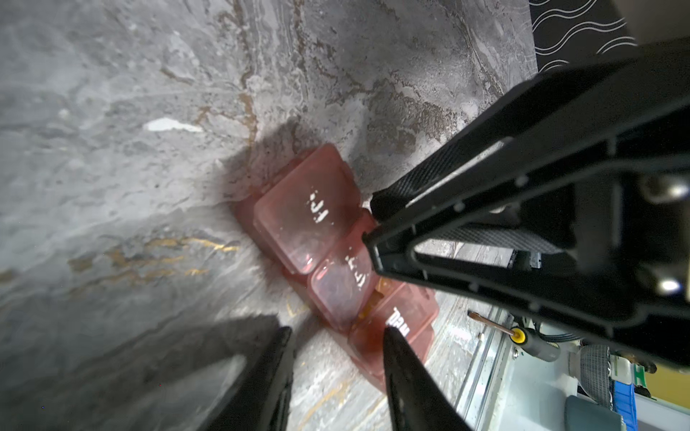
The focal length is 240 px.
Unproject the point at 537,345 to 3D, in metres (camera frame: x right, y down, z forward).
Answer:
(0.216, 0.146, 0.263)

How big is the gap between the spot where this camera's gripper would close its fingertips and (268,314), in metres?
0.028

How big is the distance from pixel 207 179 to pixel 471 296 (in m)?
0.094

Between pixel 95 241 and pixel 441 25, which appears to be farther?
pixel 441 25

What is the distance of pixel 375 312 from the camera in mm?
96

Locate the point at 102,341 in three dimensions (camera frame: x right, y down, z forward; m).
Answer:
(-0.063, 0.035, 0.064)

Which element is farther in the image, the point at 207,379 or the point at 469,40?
the point at 469,40

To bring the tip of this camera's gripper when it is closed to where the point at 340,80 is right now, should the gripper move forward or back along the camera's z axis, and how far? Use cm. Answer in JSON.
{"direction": "forward", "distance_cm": 2.9}

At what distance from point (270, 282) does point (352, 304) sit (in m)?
0.033

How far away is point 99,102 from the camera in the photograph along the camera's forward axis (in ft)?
0.213

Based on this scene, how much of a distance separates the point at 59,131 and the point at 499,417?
36.8 cm

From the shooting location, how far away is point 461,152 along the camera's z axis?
9.5 centimetres

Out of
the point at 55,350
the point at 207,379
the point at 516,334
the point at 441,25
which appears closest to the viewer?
the point at 55,350

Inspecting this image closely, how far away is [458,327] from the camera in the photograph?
201 millimetres

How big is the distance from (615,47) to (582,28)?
5.9 centimetres

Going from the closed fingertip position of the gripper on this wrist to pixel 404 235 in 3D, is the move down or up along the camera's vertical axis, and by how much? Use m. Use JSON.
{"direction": "up", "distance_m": 0.041}

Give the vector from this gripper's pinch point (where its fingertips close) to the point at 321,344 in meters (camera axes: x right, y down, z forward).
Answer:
(-0.007, 0.010, 0.015)

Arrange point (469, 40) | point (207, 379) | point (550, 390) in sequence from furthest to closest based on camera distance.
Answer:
point (550, 390)
point (469, 40)
point (207, 379)

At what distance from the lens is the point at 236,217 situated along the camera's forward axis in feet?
0.287

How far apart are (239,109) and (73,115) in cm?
4.3

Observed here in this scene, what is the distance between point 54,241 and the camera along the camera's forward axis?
0.059 metres

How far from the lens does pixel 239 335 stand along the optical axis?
0.284 feet

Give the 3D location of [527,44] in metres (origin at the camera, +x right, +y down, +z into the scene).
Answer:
(0.311, -0.243, 0.397)

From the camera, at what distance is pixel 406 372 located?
2.93 inches

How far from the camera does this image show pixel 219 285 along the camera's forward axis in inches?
3.27
